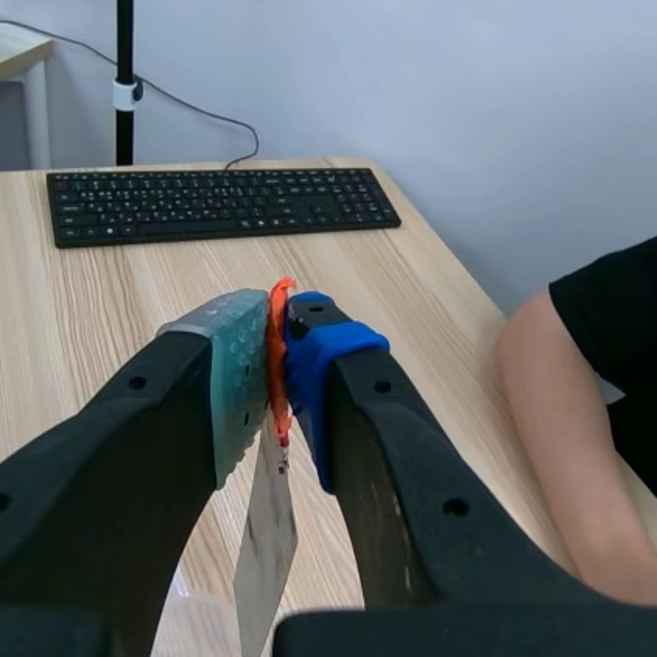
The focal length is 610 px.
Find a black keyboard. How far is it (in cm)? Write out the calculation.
Location: (115, 207)
Opposite edges: (51, 210), (384, 197)
Span in the image = √((384 - 51)² + (210 - 197)²) = 333 px
True span ≈ 40.2 cm
Depth = focal length × true span / span in the image = 610 × 40.2 / 333 = 73.6 cm
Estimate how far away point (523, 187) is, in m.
0.817
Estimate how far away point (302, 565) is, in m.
0.449
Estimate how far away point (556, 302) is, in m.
0.605
